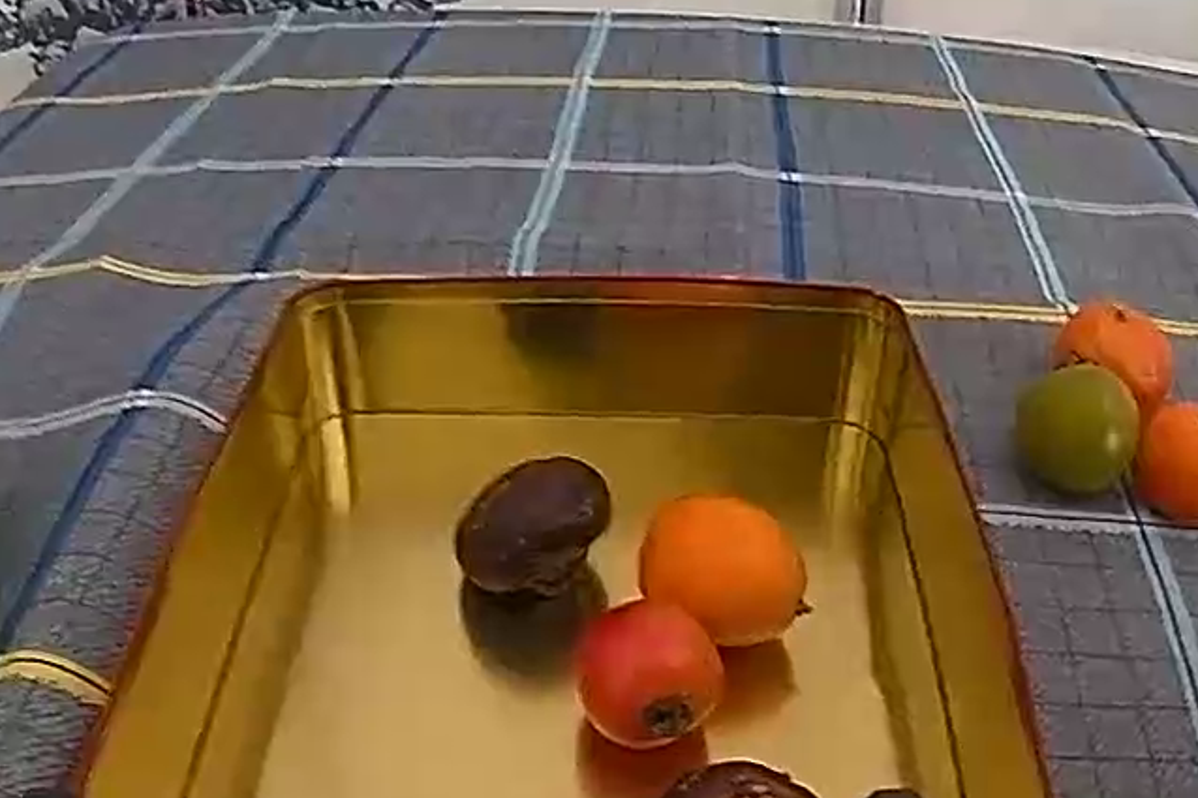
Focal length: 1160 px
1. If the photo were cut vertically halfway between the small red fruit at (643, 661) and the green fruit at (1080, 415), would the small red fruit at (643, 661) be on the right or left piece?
left
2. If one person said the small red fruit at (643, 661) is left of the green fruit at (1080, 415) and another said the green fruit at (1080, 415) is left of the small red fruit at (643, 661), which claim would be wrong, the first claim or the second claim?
the second claim
